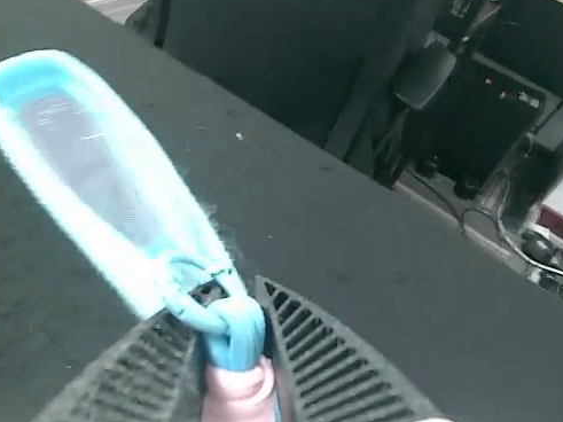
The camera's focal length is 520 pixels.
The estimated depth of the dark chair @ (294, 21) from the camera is 67 centimeters.
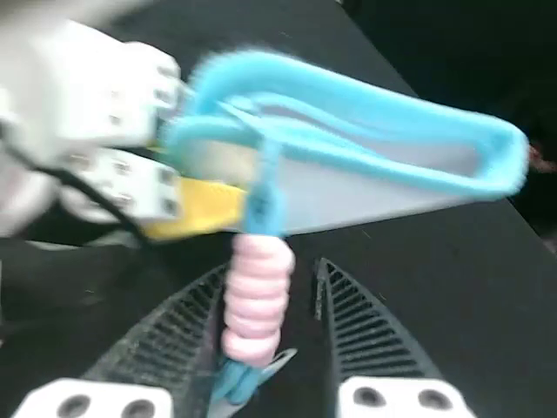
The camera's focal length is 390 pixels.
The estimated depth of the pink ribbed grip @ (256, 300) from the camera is 11 centimeters.
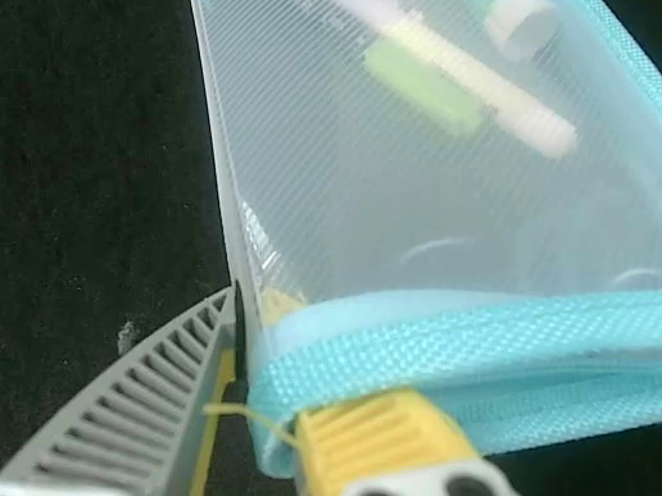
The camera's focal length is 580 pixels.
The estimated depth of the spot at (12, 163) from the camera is 22 centimeters.
